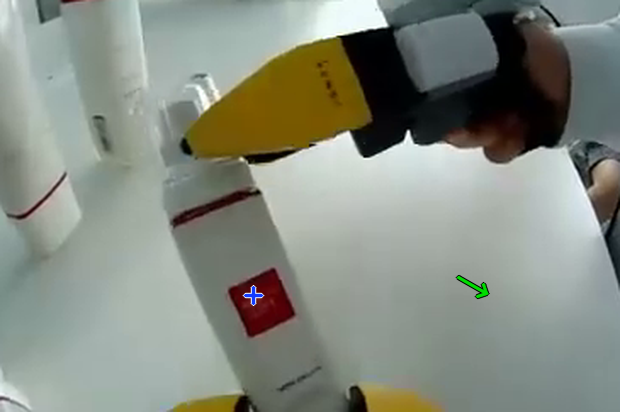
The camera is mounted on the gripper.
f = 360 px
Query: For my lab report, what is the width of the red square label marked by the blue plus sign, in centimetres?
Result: 1.5
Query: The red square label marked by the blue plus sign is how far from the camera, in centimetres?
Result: 9.7
